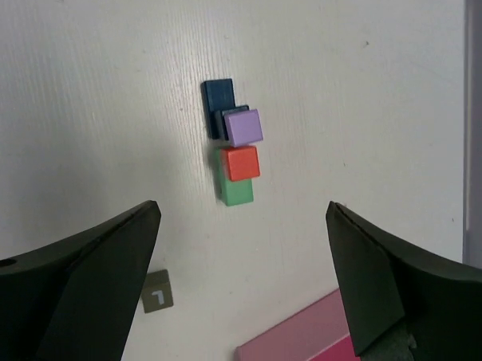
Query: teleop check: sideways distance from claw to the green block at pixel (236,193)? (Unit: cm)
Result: left: 1.4
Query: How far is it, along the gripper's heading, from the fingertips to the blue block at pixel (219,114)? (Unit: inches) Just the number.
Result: 5.9
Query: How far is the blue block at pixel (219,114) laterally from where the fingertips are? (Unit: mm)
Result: left: 29
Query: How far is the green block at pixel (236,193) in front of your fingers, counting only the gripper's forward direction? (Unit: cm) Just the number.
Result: 10.8
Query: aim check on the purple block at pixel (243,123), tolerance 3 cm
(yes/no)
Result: No
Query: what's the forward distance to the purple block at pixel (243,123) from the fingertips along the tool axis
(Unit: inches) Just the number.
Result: 5.3
